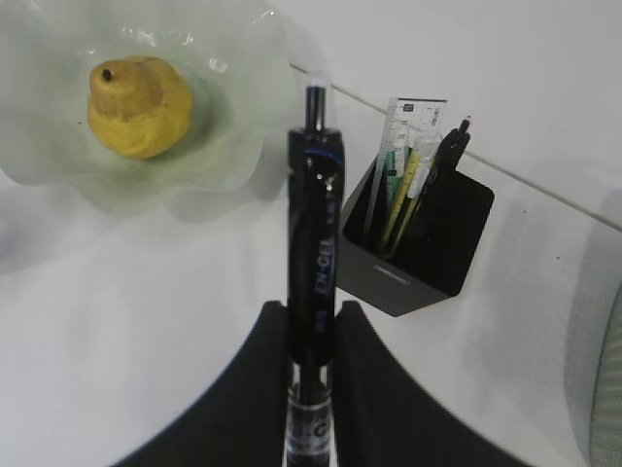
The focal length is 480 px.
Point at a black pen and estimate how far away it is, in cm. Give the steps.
Pixel: (316, 146)
Edge pixels: (288, 275), (335, 276)
Size in the image = √((335 − 288)² + (276 − 275)²) = 47 px
Real size ≈ 1.0 cm
Distance = focal length × real size / size in the image = 480 × 1.0 / 47 = 10.2 cm
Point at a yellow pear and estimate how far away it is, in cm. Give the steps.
Pixel: (141, 101)
Edge pixels: (140, 56), (140, 159)
Size in the image = 159 − 56 = 103 px
Real size ≈ 7.1 cm
Distance = focal length × real size / size in the image = 480 × 7.1 / 103 = 33.1 cm
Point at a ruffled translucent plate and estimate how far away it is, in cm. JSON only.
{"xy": [225, 44], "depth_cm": 39.7}
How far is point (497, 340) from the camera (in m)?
0.37
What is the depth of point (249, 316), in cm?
34.5
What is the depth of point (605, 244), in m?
0.41
